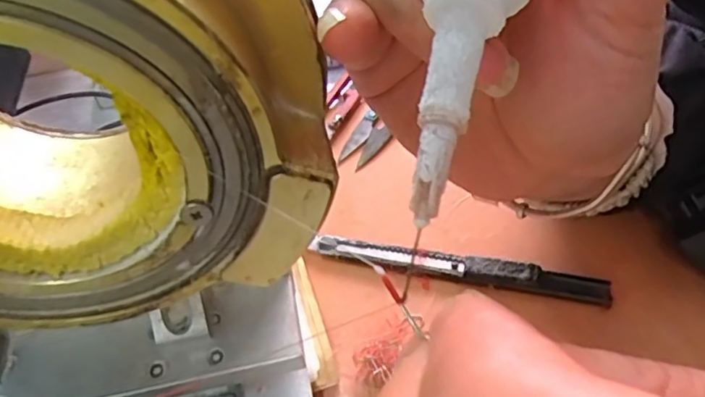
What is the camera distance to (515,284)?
0.801ft

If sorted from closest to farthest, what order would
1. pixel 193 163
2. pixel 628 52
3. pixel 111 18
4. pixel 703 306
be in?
pixel 111 18 → pixel 193 163 → pixel 628 52 → pixel 703 306

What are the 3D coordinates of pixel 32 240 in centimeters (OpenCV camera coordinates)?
(-7.0, 0.9, 12.6)

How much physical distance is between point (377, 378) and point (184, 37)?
161mm

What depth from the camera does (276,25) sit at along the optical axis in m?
0.116

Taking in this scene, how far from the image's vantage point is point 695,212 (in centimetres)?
23.4

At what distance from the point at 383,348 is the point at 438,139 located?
0.147 meters

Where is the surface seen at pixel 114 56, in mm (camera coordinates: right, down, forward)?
(-38, -23, 93)

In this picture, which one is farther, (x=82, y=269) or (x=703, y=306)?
(x=703, y=306)

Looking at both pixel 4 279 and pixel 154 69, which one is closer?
pixel 154 69

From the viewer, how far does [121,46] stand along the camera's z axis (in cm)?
9.2

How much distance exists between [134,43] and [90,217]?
0.055 meters

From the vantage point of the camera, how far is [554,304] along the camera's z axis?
0.244 metres

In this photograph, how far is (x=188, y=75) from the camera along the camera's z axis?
0.098m

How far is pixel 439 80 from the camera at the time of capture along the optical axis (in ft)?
0.306

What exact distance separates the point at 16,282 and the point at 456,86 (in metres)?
0.104

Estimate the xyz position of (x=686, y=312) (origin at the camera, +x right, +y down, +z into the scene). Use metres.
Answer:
(0.135, 0.046, 0.233)

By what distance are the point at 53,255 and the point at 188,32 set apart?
2.56 inches

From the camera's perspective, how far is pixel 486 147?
6.95 inches

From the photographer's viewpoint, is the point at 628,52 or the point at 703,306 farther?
the point at 703,306

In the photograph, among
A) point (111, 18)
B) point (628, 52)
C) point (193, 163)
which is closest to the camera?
point (111, 18)

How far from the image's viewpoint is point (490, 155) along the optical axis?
0.587ft
